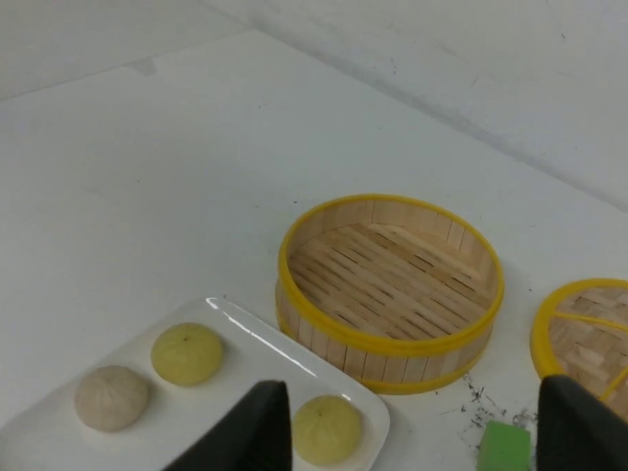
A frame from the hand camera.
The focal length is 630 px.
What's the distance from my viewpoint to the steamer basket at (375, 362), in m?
Maybe 0.546 m.
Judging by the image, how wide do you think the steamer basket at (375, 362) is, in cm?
I'd say 22.6 cm.
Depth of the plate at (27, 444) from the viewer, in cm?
About 48.1 cm from the camera.
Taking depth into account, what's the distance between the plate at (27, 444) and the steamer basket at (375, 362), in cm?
It's about 27.6 cm.
